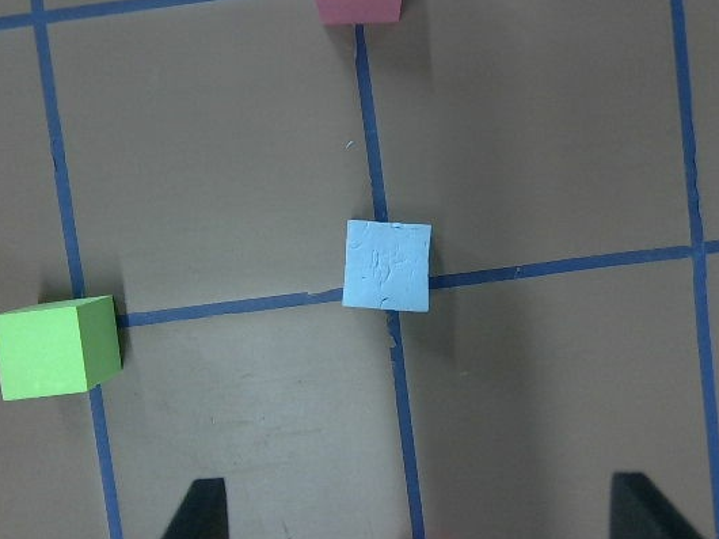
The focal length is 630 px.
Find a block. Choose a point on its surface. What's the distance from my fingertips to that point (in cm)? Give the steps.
Where the fingertips would meet: at (414, 489), depth: about 16.0 cm
Block: at (56, 348), depth: about 43.3 cm
Ahead = object depth - fingertip depth = 43.3 - 16.0 = 27.3 cm
Right of the fingertips: about -22.5 cm
Down from the fingertips: about 0.1 cm
Distance = sqrt(ahead^2 + right^2 + down^2) = sqrt(27.3^2 + (-22.5)^2 + 0.1^2) = 35.4 cm
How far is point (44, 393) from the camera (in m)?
0.43
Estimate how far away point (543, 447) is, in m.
0.50
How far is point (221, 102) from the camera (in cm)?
48.4
